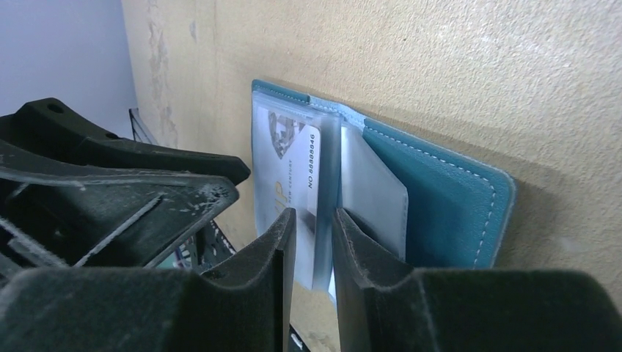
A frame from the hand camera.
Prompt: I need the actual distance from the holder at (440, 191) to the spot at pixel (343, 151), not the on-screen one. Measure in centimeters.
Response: ~4.6 cm

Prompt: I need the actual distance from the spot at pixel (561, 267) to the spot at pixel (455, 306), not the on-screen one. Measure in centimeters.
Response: ~7.4 cm

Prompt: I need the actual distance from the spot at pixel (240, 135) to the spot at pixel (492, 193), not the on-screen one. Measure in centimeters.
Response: ~18.0 cm

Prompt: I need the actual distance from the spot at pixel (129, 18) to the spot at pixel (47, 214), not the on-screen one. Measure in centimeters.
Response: ~43.4 cm

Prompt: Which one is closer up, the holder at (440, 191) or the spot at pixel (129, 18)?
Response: the holder at (440, 191)

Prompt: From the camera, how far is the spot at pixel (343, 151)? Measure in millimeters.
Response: ~135 mm

